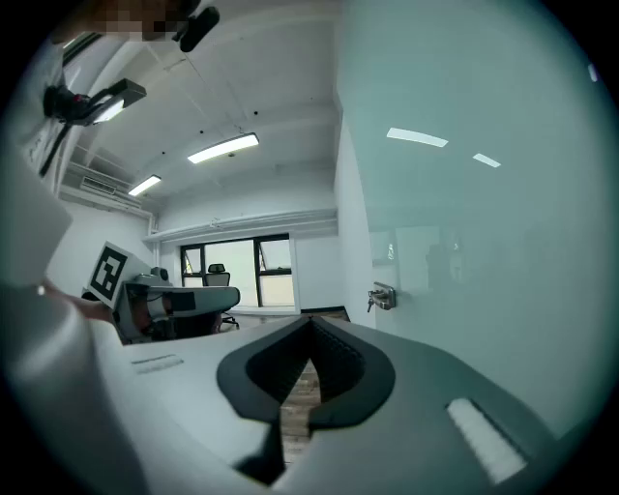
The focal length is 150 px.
(1) How far from the camera would you say the point at 224,128 is in centimetres? A rough figure will do.
Solution: 171
(2) Say the depth of the point at 283,139. I need it in centimetres. A rough figure will do.
Solution: 217
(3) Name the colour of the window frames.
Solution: The window frames are black.
(4) Is the point at 277,315 out past 700 centimeters from the camera?
Solution: Nope
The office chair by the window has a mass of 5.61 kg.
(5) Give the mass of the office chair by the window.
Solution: 5.61 kg
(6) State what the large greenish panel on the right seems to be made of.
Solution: Glass, by the look of it
(7) Range to the spot @ 380,298 in centimetres? A rough figure will do.
Solution: 47
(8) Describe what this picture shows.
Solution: A fisheye view from a gripper shows a white-walled room with ceiling lights, windows at the back, an office chair, another device bearing a black-and-white square marker, and a pale green glossy panel on the right.
